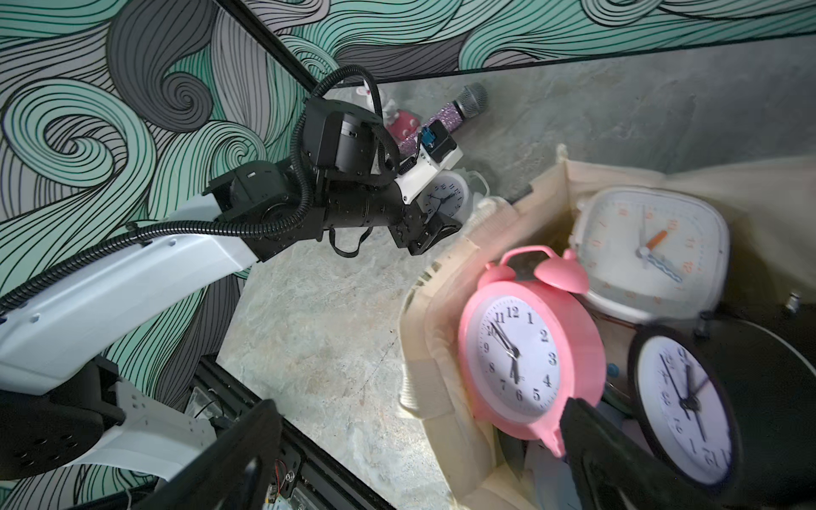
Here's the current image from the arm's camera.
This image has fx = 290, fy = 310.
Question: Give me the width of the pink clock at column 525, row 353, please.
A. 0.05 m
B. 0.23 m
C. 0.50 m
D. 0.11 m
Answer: D.

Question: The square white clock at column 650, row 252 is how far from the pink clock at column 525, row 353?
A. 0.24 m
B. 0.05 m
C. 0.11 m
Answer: C.

